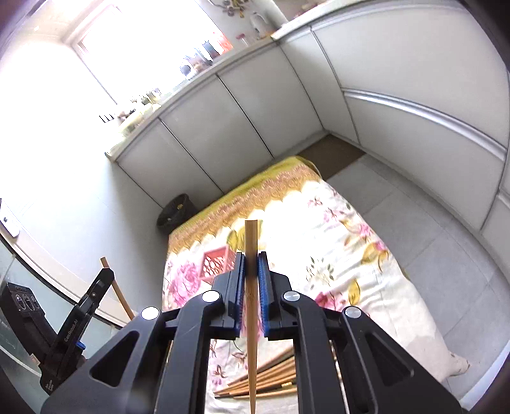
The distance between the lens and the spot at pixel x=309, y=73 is 821 mm.
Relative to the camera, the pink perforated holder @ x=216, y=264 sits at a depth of 434 mm.
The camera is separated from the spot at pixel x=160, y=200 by 1225 mm.
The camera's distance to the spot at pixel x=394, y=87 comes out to 395 mm.
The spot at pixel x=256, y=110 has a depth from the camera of 1031 mm.
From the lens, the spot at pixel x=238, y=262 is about 107 mm away.
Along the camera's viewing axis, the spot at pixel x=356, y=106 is 683 mm out.
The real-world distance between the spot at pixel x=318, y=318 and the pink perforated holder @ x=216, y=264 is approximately 394 mm.
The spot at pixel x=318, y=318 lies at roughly 63 mm from the camera.
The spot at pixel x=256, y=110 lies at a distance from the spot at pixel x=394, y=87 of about 784 mm.
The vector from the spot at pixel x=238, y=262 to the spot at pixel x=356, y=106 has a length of 882 mm.
